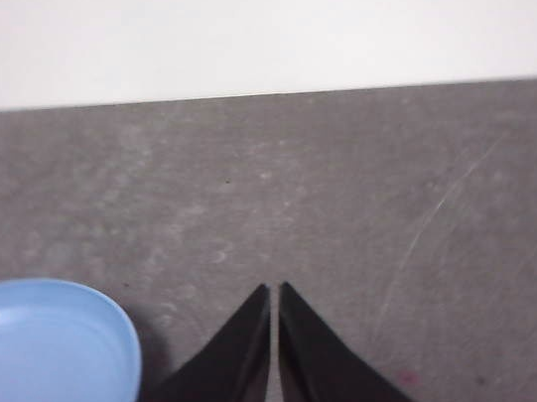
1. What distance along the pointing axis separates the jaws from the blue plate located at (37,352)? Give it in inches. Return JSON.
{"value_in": 4.8}
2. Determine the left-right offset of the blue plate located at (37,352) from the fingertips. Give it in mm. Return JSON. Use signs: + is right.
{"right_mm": -147}
